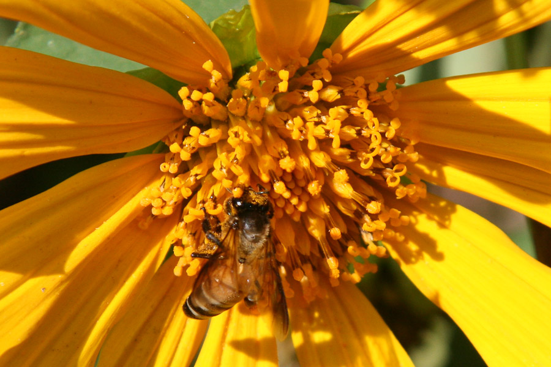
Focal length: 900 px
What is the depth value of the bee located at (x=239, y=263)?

Approx. 8.8 centimeters.

